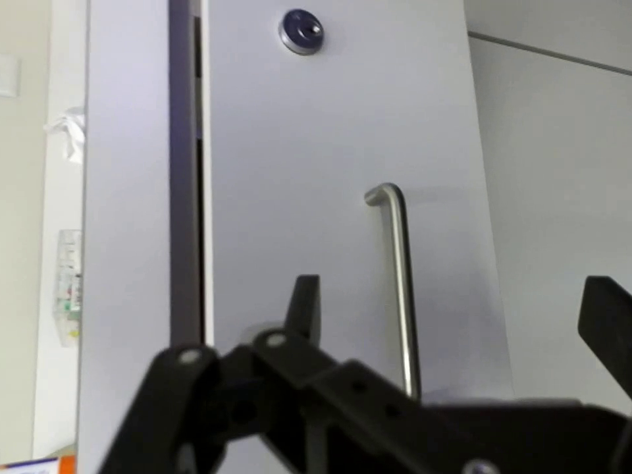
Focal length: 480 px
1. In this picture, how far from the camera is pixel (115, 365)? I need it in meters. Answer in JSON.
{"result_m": 0.225}
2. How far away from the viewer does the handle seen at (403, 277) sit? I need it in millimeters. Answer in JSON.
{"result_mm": 206}
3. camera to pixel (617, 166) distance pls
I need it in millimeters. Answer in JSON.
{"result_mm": 406}
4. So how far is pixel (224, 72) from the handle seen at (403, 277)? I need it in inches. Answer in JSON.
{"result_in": 4.9}
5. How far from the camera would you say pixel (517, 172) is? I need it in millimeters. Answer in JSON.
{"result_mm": 363}
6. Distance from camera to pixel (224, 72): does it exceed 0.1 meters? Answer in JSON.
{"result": true}
